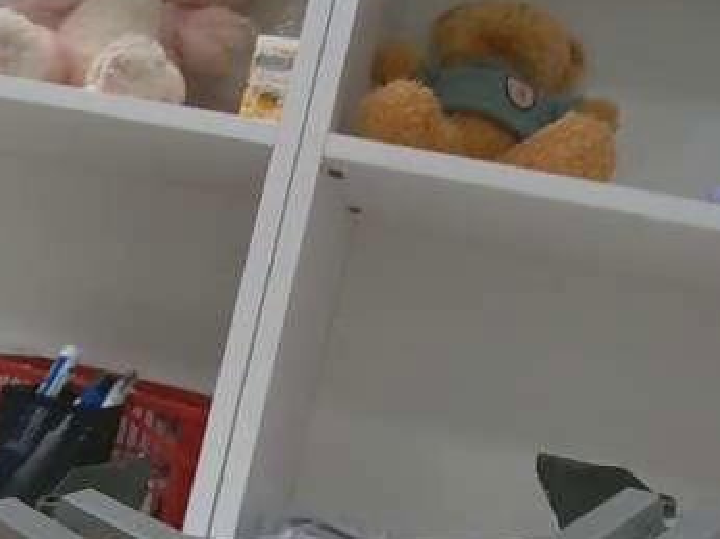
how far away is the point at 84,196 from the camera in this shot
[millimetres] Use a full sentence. The range from the camera to the point at 84,196 is 877 mm.
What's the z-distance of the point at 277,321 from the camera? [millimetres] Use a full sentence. The camera sees the point at 277,321 at a depth of 595 mm.
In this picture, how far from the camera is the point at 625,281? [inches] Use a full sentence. From where the picture was taken, the point at 625,281 is about 31.9 in away.
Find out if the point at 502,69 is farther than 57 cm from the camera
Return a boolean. true
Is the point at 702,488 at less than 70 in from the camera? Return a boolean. true
